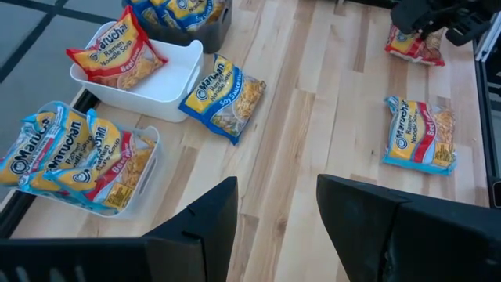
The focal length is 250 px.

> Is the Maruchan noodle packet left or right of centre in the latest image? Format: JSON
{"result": "right"}
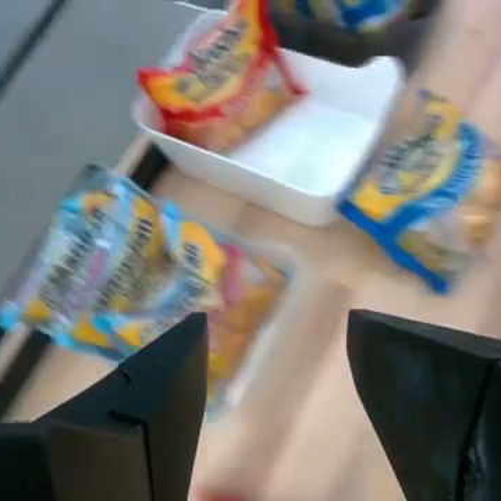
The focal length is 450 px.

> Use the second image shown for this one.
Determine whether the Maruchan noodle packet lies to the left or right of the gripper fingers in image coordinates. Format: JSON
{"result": "right"}
